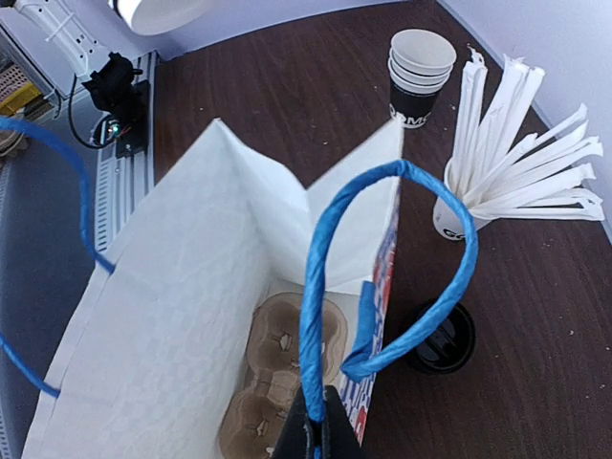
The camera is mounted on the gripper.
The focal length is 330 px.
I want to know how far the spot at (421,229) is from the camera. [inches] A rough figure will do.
17 in.
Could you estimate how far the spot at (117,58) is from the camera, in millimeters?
430 mm.
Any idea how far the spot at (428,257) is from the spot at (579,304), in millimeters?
263 mm.
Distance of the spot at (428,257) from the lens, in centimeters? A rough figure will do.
41 cm.
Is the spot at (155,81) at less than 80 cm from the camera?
Yes.
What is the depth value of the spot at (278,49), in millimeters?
590 mm.
